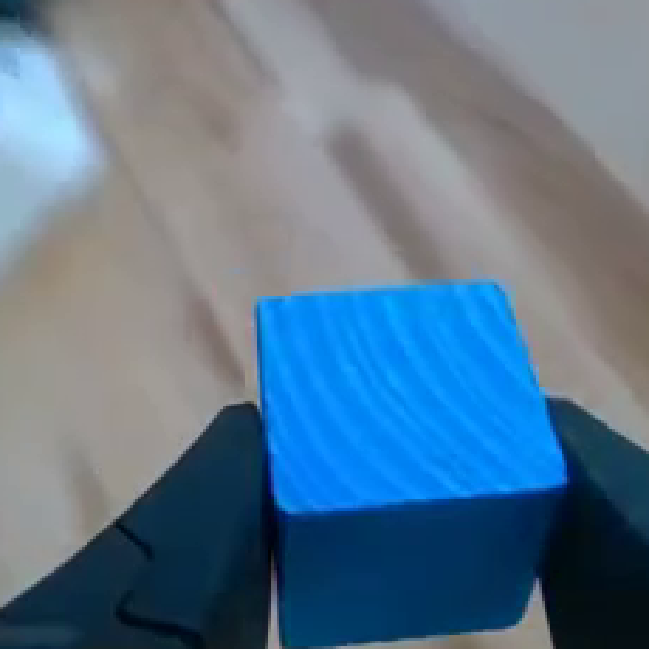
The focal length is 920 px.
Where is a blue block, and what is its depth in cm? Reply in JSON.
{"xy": [413, 450], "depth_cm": 9.1}
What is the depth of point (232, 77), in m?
0.457
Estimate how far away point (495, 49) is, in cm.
38.3
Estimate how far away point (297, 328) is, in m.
0.103
